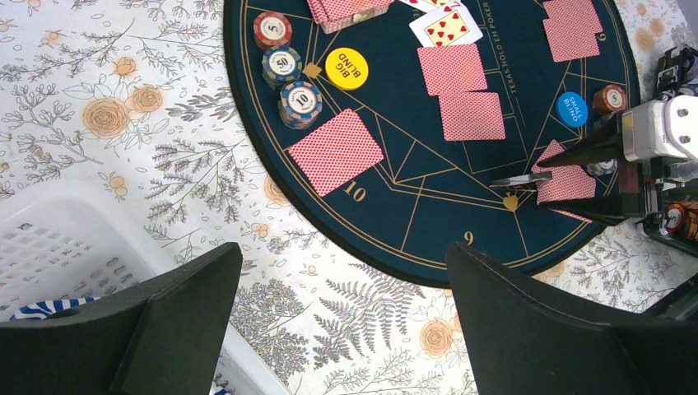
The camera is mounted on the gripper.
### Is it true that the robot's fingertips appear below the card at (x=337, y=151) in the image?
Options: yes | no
yes

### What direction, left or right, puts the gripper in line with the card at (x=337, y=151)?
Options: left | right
left

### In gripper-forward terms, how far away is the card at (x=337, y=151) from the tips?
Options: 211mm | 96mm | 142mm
211mm

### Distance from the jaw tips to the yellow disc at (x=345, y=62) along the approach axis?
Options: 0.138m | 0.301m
0.301m

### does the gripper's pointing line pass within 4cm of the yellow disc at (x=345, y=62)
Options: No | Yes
No

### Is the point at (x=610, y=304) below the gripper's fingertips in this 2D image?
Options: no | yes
yes

